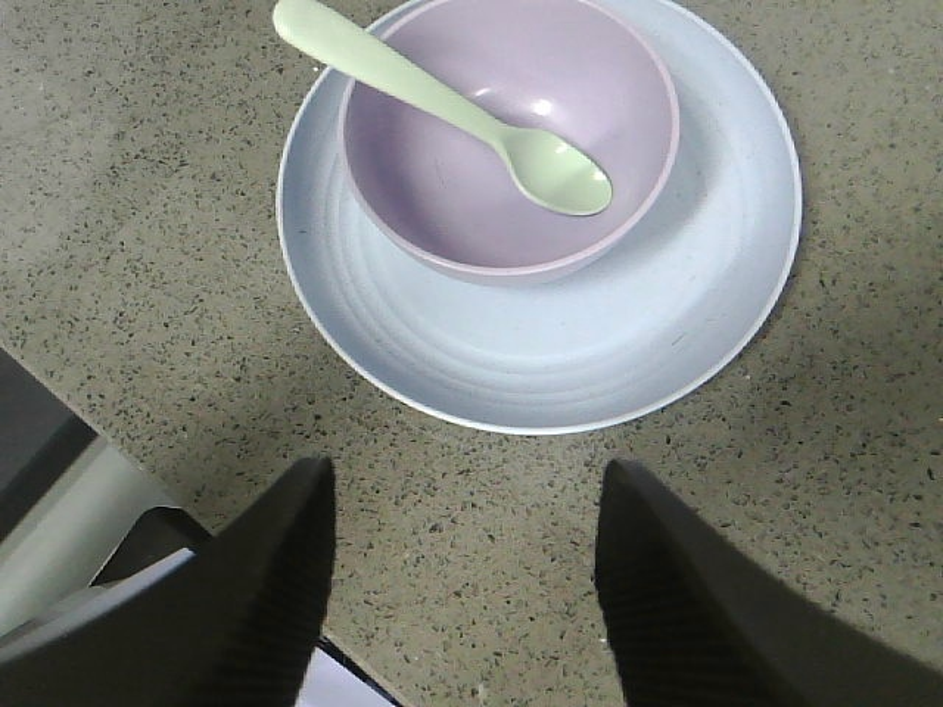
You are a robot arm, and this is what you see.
* **left or right from the jaws to the bowl:** Right.
* **lateral and vertical gripper move to the spoon:** Right by 1.6 in, up by 0.7 in.
* **side offset from the jaws to the plate:** Right by 2.2 in.
